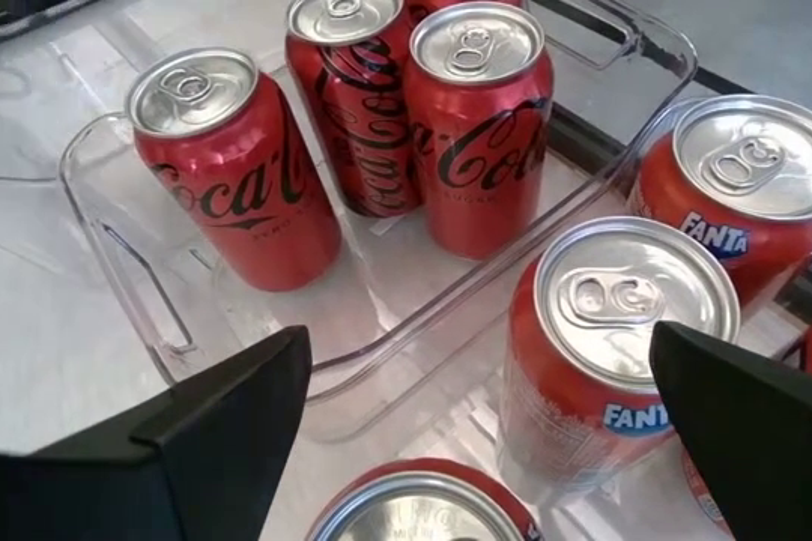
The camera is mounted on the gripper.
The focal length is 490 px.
displacement to the Fanta cans at [612, 361], fingertip origin, gripper axes -> 3.6cm to the right / 1.4cm down / 1.8cm forward
